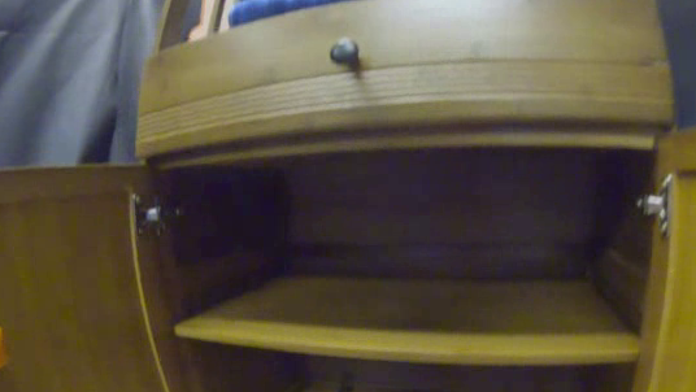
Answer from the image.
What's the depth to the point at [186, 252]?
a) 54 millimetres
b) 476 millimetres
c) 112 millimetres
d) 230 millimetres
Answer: b)
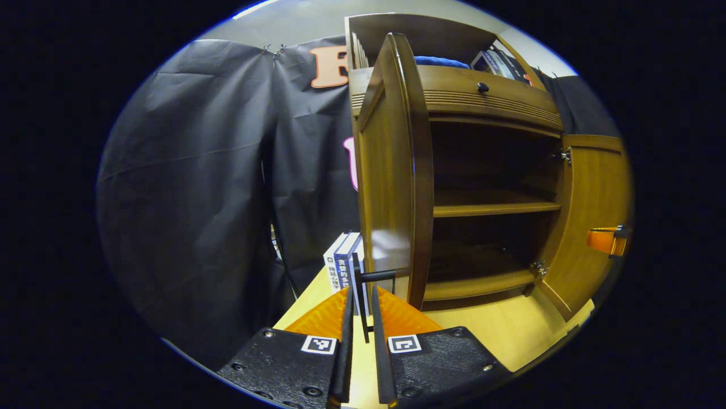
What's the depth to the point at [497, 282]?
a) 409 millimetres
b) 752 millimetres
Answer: a)
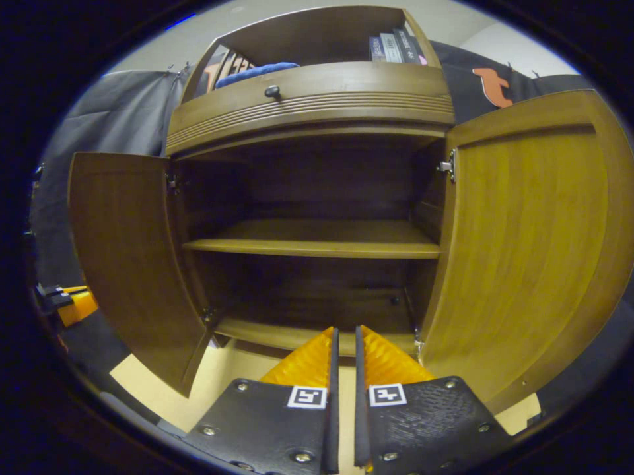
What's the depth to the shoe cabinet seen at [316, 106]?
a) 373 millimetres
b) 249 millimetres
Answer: b)
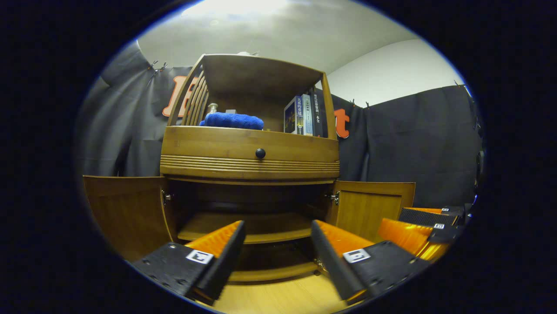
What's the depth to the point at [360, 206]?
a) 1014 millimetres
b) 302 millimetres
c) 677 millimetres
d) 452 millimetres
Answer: b)
